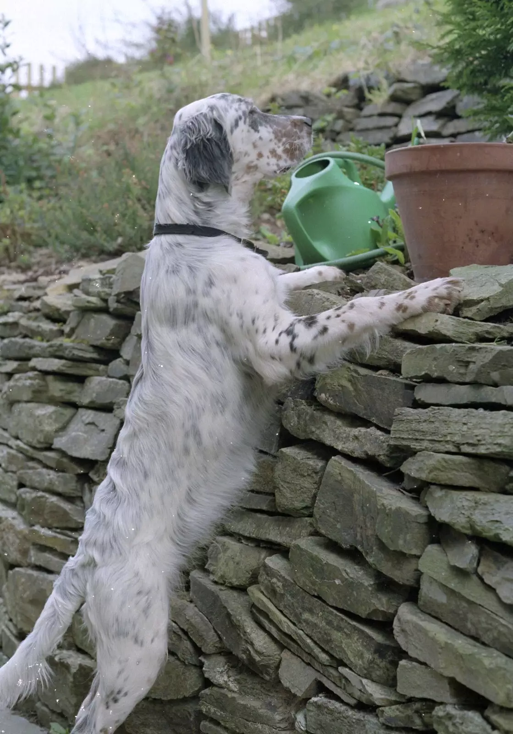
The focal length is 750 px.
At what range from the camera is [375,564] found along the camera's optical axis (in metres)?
2.33

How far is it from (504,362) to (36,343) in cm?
338

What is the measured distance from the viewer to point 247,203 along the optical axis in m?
3.26

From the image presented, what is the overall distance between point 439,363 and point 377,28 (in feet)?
21.6

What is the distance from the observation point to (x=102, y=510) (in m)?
2.93

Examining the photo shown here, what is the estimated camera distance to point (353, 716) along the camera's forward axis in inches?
92.4

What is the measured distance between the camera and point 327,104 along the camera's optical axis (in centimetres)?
687

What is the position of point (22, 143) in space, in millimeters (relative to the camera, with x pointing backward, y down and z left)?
(-7738, -2315, 2427)

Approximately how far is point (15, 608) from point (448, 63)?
12.9 ft

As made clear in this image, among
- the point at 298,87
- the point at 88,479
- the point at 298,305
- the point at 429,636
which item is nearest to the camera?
the point at 429,636

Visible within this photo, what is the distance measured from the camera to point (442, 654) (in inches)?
80.4

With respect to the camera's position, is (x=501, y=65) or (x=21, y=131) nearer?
(x=501, y=65)

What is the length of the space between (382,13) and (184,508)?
7.91m

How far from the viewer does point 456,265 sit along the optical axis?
289 cm

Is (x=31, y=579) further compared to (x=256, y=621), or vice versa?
(x=31, y=579)

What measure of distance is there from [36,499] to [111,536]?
1.85 meters

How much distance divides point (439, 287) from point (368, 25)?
6.96 m

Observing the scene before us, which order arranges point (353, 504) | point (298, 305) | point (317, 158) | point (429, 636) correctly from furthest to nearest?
point (317, 158), point (298, 305), point (353, 504), point (429, 636)

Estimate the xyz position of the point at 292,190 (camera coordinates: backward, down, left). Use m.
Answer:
(-3.63, -0.86, -0.17)

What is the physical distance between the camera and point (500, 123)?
348 cm

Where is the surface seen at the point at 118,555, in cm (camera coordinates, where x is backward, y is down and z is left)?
(-282, 71, 52)

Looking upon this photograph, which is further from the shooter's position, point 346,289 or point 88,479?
point 88,479

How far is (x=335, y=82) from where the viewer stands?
7.08 meters
